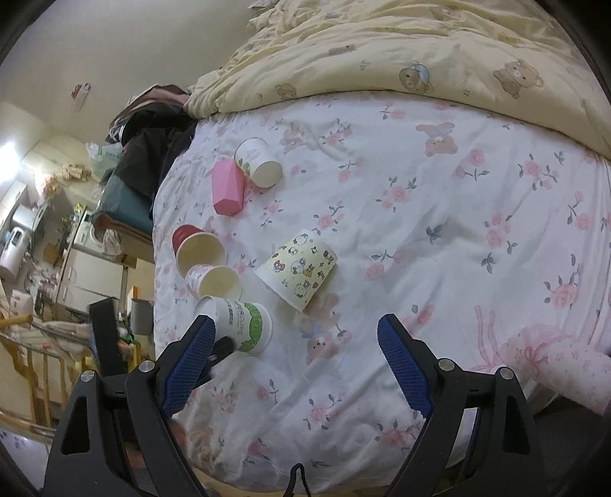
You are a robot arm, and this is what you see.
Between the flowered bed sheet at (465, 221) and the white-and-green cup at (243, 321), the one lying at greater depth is the white-and-green cup.
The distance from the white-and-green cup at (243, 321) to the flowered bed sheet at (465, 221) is 261 mm.
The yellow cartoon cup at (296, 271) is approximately 69 mm in width.
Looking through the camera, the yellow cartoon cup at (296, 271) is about 227 mm away.
